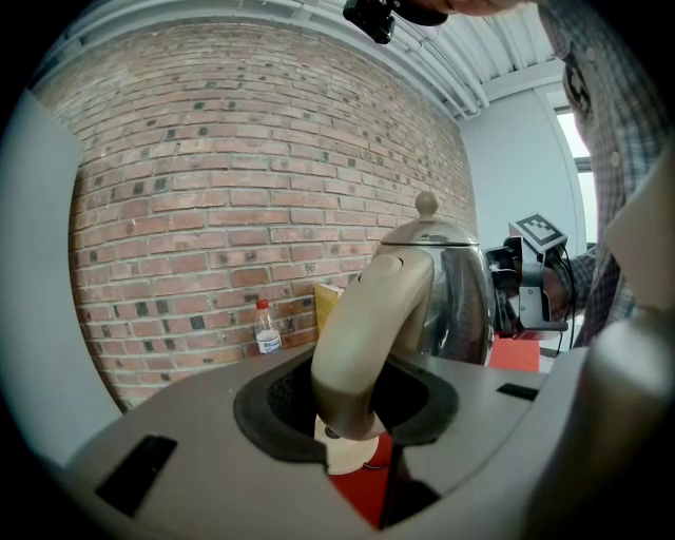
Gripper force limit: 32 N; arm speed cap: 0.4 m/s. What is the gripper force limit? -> The gripper force limit is 32 N.
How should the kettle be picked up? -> By its handle, keeping it level
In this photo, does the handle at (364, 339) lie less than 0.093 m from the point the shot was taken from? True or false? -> True.
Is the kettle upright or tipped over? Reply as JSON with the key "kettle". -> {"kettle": "upright"}
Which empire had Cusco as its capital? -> Cusco was the capital of the Inca Empire.
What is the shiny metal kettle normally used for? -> Boiling and pouring water
